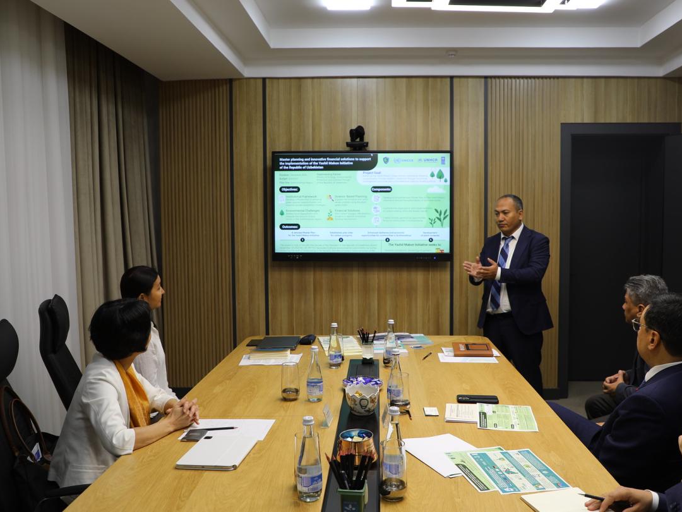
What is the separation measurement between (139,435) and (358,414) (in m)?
0.80

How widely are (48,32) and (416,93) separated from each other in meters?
2.69

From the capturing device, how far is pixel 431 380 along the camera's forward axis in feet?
8.92

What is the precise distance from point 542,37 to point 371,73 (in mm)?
1368

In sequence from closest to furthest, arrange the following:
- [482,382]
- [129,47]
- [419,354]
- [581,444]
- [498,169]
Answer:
1. [581,444]
2. [482,382]
3. [419,354]
4. [129,47]
5. [498,169]

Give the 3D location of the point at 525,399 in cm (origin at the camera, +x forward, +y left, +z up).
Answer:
(242, -79, -62)

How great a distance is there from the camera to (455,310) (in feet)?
15.8

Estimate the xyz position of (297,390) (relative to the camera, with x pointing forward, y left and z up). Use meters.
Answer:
(2.49, 0.19, -0.58)

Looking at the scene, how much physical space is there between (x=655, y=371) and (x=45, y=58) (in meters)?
3.74

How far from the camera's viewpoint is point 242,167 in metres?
4.89

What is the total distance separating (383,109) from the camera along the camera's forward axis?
15.7ft

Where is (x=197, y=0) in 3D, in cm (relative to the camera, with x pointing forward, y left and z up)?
(350, 86, 155)

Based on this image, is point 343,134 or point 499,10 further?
point 343,134

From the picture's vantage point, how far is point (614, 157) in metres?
5.13

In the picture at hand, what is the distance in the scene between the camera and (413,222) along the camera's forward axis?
473 centimetres

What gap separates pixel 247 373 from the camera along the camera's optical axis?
9.58 ft

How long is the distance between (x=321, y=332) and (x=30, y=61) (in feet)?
9.34

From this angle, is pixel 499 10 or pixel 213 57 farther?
pixel 213 57

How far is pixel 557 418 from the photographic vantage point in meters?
2.19

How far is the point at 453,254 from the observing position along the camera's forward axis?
478 centimetres

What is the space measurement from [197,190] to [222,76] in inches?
38.4

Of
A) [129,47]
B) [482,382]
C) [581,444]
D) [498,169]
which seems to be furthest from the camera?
[498,169]

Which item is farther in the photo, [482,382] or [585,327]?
[585,327]
